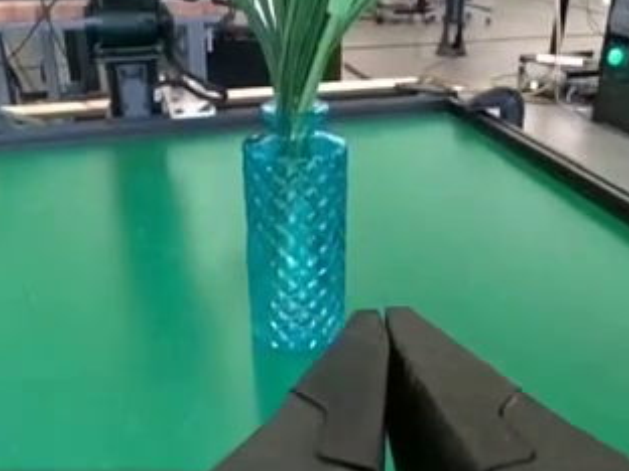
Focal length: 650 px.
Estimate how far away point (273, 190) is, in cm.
33.2
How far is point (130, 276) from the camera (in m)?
0.431
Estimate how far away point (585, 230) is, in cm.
49.7
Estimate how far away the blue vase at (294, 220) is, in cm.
35.8
